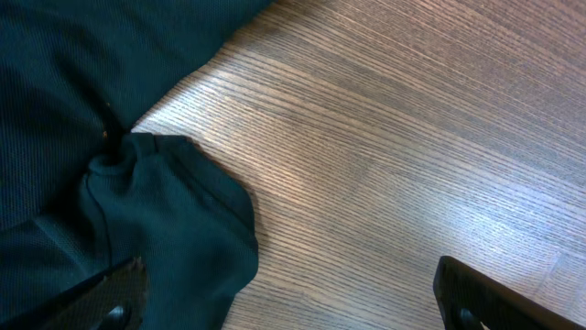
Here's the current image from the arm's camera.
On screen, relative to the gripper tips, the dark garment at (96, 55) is higher.
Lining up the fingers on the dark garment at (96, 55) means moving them 9.0 centimeters left and 5.8 centimeters up.
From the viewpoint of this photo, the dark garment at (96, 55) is 13.5 centimeters away.
